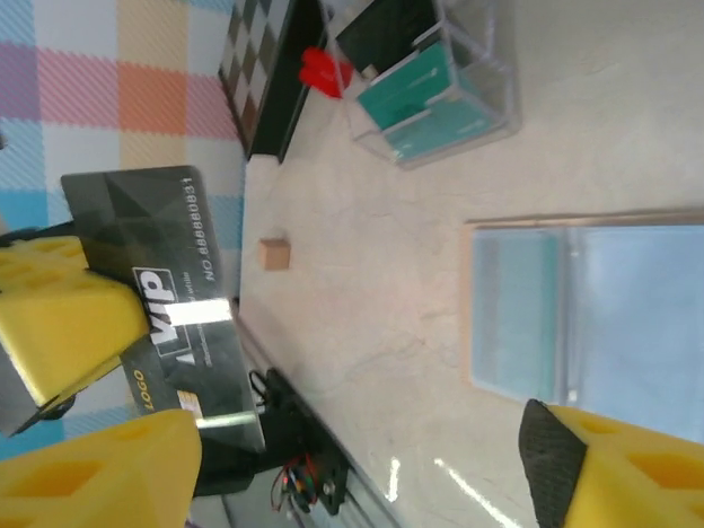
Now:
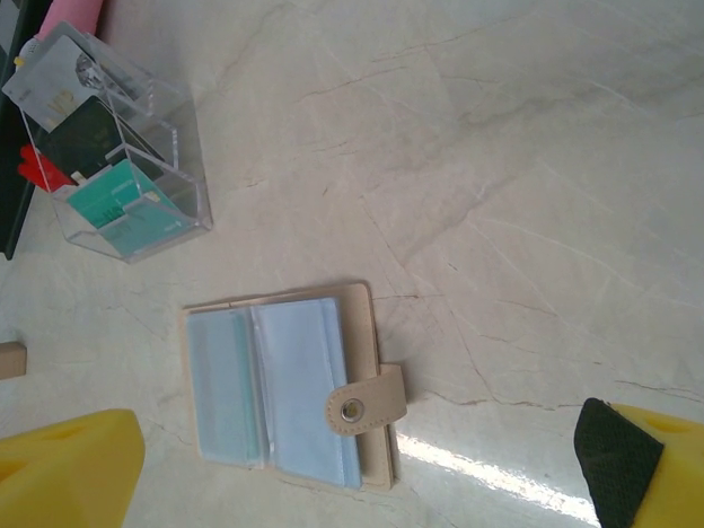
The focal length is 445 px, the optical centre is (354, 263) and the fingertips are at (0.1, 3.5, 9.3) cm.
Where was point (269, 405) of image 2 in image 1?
[577, 348]
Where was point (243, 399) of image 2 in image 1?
[541, 334]
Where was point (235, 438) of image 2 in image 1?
[522, 373]
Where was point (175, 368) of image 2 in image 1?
[446, 286]
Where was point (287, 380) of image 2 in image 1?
[619, 324]
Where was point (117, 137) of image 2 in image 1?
[430, 16]
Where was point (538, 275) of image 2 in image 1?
out of view
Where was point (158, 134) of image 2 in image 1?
[470, 11]
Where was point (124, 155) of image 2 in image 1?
[438, 37]
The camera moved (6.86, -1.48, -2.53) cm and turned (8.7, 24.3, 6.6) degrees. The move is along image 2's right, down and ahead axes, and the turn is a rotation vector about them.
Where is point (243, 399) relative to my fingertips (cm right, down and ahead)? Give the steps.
In image 1: (541, 334)
Lens distortion: small
With the camera's turn undone = (541, 334) rotated by (-8.7, -24.3, -6.6) degrees = (355, 387)
Parallax in x = 355 - 243 = 112 px
Pixels from centre = 355 - 354 = 1 px
Depth = (focal length · move right - pixels from centre · move ahead) / parallax = (445 · 6.86 - 1 · (-2.53)) / 112 = (3052.7 - (-2.53)) / 112 = 3055.23 / 112 = 27.3 cm
Right of the camera = (x - centre x) · depth / focal length = (243 - 354) · 27.3 / 445 = -6.8 cm
Down from the camera = (y - centre y) · depth / focal length = (399 - 263) · 27.3 / 445 = 8.3 cm
Offset = (right, down, depth) - fingertips = (-6.8, 8.3, 27.3) - (0.1, 3.5, 9.3) = (-6.9, 4.8, 18.0) cm
Between the fingers? no
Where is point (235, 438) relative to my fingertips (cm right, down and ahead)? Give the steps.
In image 1: (522, 373)
Lens distortion: small
With the camera's turn undone = (522, 373) rotated by (-8.7, -24.3, -6.6) degrees = (344, 429)
Parallax in x = 344 - 235 = 109 px
Pixels from centre = 344 - 354 = -10 px
Depth = (focal length · move right - pixels from centre · move ahead) / parallax = (445 · 6.86 - (-10) · (-2.53)) / 109 = (3052.7 - 25.3) / 109 = 3027.4 / 109 = 27.8 cm
Right of the camera = (x - centre x) · depth / focal length = (235 - 354) · 27.8 / 445 = -7.4 cm
Down from the camera = (y - centre y) · depth / focal length = (438 - 263) · 27.8 / 445 = 10.9 cm
Offset = (right, down, depth) - fingertips = (-7.4, 10.9, 27.8) - (0.1, 3.5, 9.3) = (-7.5, 7.4, 18.5) cm
Between the fingers? no
